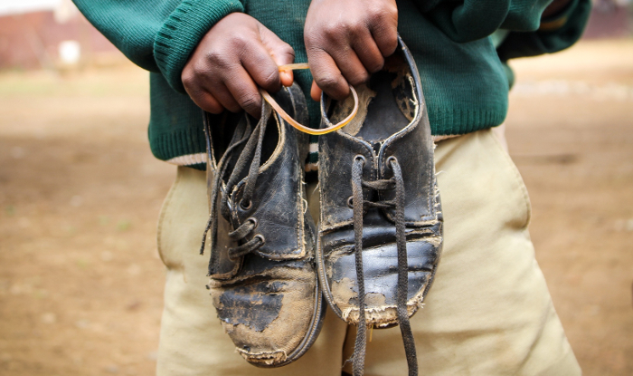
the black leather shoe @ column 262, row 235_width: 8.1 cm
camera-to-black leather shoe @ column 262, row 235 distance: 58.5 cm
